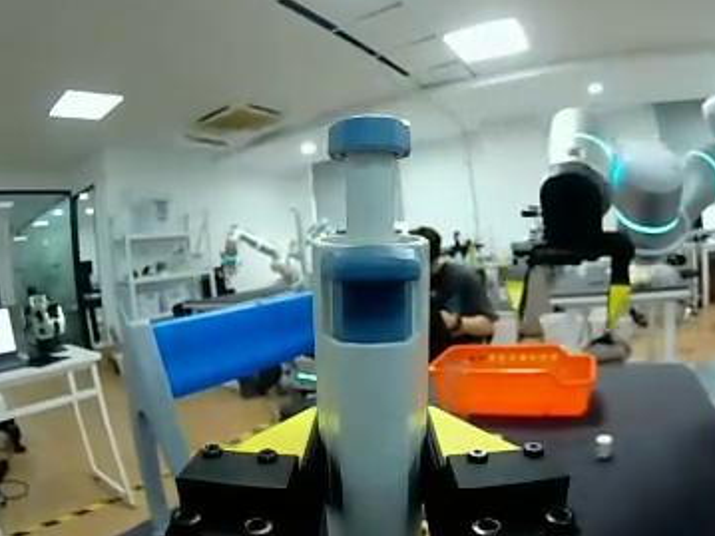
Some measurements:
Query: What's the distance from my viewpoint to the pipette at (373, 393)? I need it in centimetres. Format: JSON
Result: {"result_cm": 8.0}
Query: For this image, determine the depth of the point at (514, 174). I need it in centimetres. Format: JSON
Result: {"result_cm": 501.1}
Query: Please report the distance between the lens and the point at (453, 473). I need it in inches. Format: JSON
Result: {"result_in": 2.7}
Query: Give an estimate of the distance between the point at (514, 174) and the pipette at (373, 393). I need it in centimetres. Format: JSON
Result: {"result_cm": 545.0}
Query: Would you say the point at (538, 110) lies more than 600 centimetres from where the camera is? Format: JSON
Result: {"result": false}
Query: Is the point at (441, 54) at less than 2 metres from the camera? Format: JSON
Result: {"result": false}
